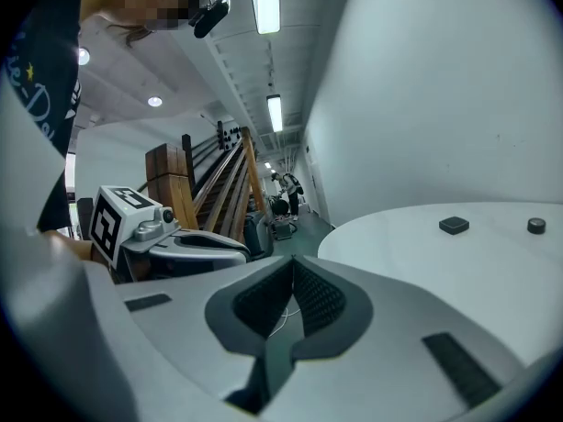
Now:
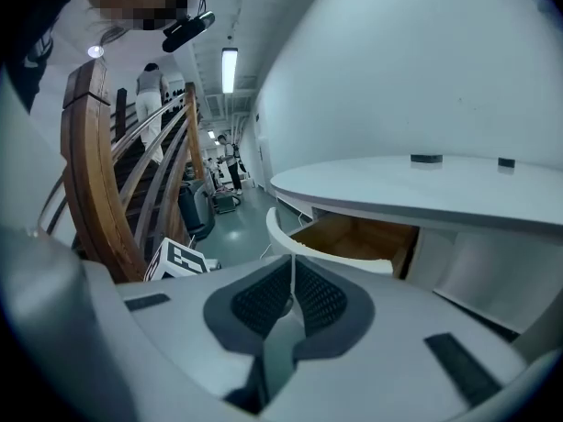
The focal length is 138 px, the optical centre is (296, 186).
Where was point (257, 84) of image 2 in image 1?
[303, 120]
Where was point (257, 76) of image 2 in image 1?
[302, 112]
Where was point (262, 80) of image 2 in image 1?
[306, 116]
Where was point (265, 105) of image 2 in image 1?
[313, 139]
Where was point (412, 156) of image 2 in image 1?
[441, 222]
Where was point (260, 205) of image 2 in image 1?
[315, 231]
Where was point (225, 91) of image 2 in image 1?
[275, 130]
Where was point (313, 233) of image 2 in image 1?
hidden
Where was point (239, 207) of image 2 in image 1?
[295, 234]
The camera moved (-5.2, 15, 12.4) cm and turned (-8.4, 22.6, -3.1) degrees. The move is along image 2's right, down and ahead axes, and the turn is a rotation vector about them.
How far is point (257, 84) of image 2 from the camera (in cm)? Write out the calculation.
Same point in image 1: (303, 120)
Lens distortion: too large to triangulate
Estimated depth ≈ 235.8 cm
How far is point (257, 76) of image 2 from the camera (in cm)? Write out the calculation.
Same point in image 1: (302, 112)
Lens distortion: too large to triangulate
Estimated depth ≈ 227.4 cm
